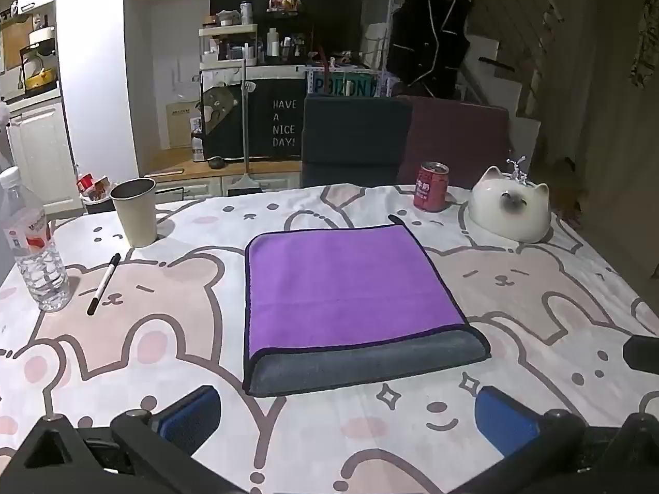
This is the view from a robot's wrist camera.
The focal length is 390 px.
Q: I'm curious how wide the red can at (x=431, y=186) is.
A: 6.4 cm
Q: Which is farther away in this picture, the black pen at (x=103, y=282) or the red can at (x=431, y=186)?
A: the red can
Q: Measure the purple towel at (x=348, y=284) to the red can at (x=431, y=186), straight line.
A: 30.9 cm
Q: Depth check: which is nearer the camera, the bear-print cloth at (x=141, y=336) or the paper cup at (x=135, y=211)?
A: the bear-print cloth
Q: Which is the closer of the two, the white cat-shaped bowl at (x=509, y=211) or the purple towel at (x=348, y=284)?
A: the purple towel
